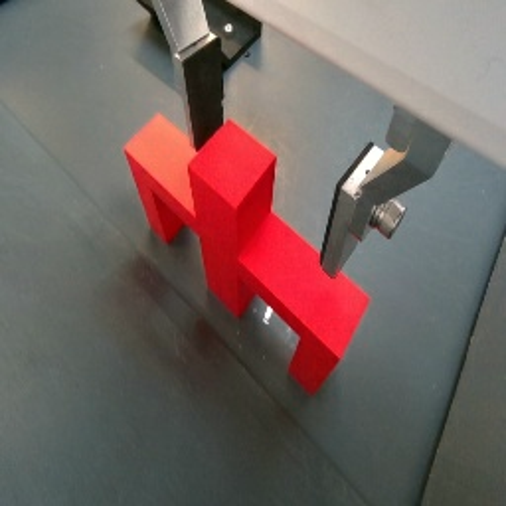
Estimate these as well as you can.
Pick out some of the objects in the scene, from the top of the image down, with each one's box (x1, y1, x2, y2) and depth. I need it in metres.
1. black metal bracket: [136, 0, 261, 69]; 0.338 m
2. red block: [125, 117, 368, 393]; 0.136 m

